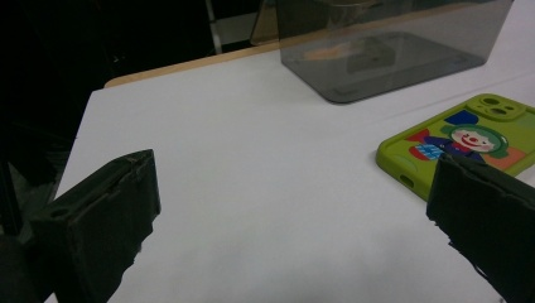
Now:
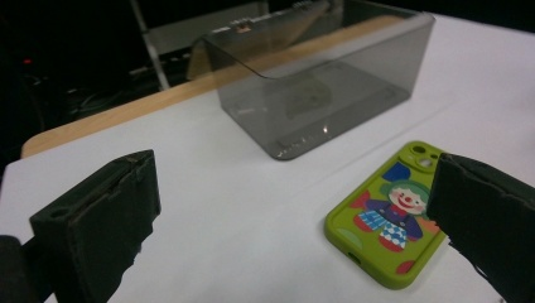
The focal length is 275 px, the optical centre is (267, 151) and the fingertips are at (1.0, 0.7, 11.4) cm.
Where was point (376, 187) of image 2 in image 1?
[437, 127]
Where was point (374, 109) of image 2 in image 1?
[441, 68]
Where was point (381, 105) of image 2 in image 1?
[450, 68]
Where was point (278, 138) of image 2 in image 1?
[335, 87]
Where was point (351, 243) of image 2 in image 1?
[405, 165]
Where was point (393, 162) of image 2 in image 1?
[458, 109]
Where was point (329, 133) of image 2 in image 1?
[390, 86]
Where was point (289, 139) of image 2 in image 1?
[347, 88]
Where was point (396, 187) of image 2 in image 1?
[460, 129]
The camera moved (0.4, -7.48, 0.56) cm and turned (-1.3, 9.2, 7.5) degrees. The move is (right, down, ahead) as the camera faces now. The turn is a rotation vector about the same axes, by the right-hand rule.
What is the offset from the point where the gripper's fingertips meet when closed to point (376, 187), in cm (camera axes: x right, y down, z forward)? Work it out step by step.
Same point in image 1: (437, 127)
Lens distortion: small
With the camera's turn undone = (437, 127) rotated by (1.3, -9.2, -7.5) degrees = (377, 105)
Parallax in y = 105 − 187 = -82 px
Pixels from centre = 105 − 151 = -46 px
Depth = (focal length × move down − pixels from centre × move ahead) ÷ parallax = (275 × (-7.48) − (-46) × 0.56) ÷ (-82) = (-2057 − (-25.76)) ÷ (-82) = -2031.24 ÷ (-82) = 24.8 cm
Right of the camera = (x − centre x) × depth ÷ focal length = (376 − 267) × 24.8 ÷ 275 = 9.8 cm
Down from the camera = (y − centre y) × depth ÷ focal length = (187 − 151) × 24.8 ÷ 275 = 3.2 cm
From the fingertips = (right, down, depth) − fingertips = (9.8, 3.2, 24.8) − (1.0, 0.7, 11.4) = (8.8, 2.5, 13.4) cm
Between the fingers? no
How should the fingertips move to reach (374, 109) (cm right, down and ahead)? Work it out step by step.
Same point in image 1: (441, 68)
Lens distortion: small
With the camera's turn undone = (441, 68) rotated by (1.3, -9.2, -7.5) degrees = (374, 50)
Parallax in y = 50 − 109 = -59 px
Pixels from centre = 50 − 151 = -101 px
Depth = (focal length × move down − pixels from centre × move ahead) ÷ parallax = (275 × (-7.48) − (-101) × 0.56) ÷ (-59) = (-2057 − (-56.56)) ÷ (-59) = -2000.44 ÷ (-59) = 33.9 cm
Right of the camera = (x − centre x) × depth ÷ focal length = (374 − 267) × 33.9 ÷ 275 = 13.2 cm
Down from the camera = (y − centre y) × depth ÷ focal length = (109 − 151) × 33.9 ÷ 275 = -5.2 cm
From the fingertips = (right, down, depth) − fingertips = (13.2, -5.2, 33.9) − (1.0, 0.7, 11.4) = (12.2, -5.9, 22.5) cm
Between the fingers? no
